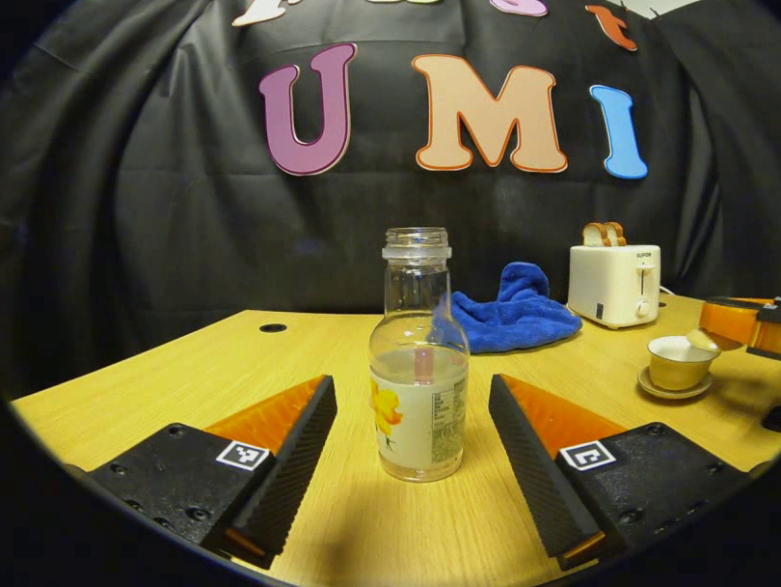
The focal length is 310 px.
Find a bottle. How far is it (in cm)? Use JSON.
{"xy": [418, 377], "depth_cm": 14.4}
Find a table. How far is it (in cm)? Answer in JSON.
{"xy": [184, 377], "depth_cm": 27.5}
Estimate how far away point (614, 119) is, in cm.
60.9
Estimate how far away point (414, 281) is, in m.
0.16
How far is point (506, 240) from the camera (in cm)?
62.1
